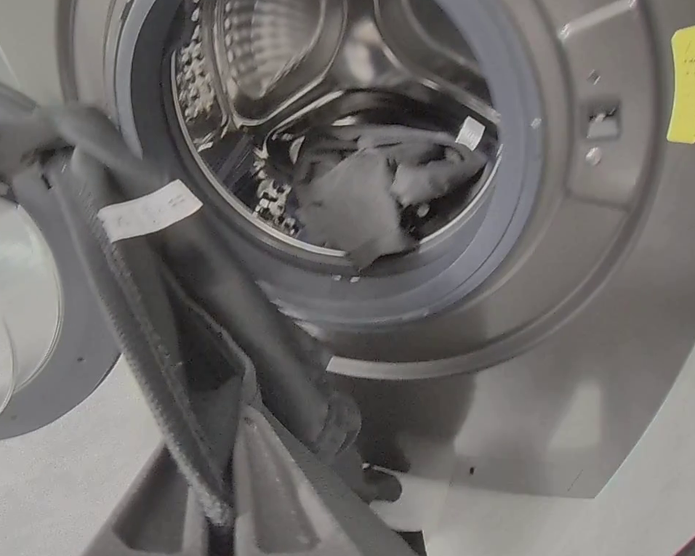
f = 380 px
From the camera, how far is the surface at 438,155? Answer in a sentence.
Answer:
Its depth is about 15.6 inches.
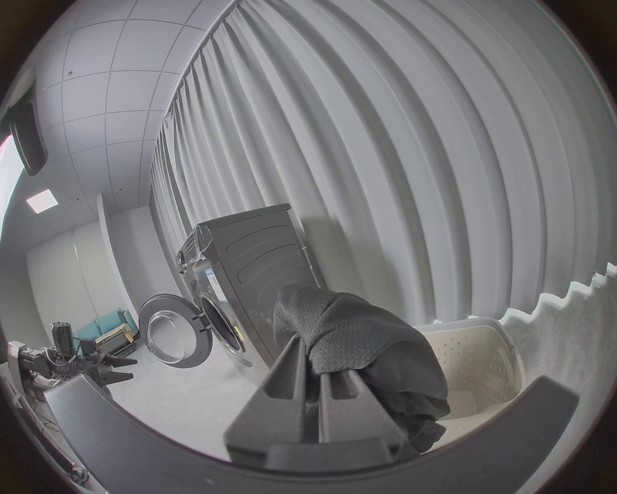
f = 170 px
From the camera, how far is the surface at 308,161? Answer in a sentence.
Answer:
Its depth is about 31.6 inches.
